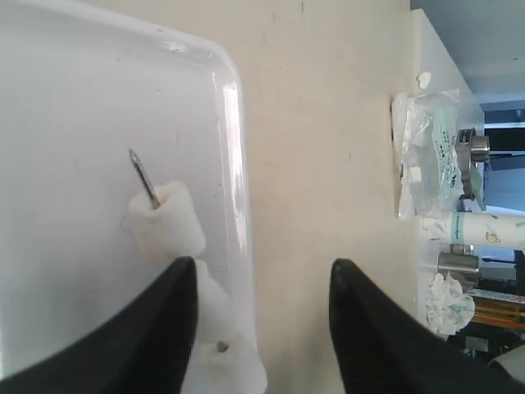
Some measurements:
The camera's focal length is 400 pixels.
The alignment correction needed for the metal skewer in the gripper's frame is sixty-seven millimetres to the left and seven millimetres up.
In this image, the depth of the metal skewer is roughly two hundred ten millimetres.
